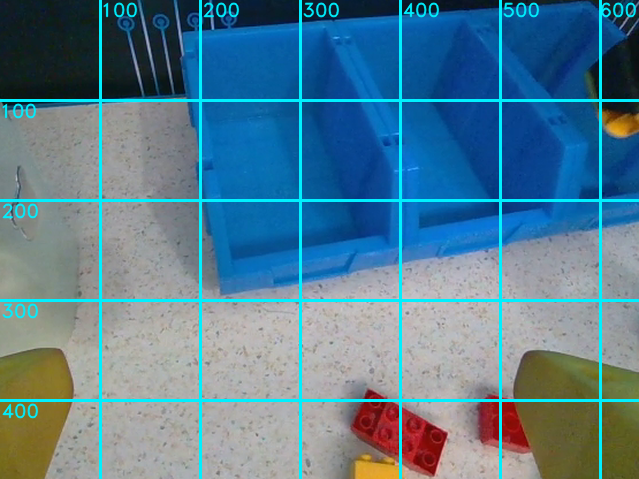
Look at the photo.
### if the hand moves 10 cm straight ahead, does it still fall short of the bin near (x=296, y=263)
yes

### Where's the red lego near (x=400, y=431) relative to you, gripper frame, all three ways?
8 cm to the right / 21 cm down / 15 cm forward

